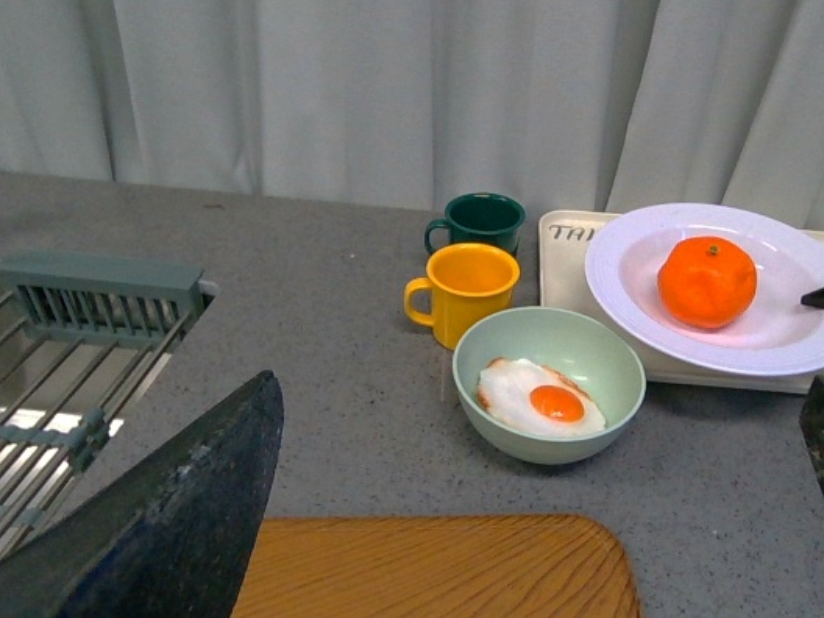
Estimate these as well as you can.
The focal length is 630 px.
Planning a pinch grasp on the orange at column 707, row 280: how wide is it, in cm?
Around 7 cm.

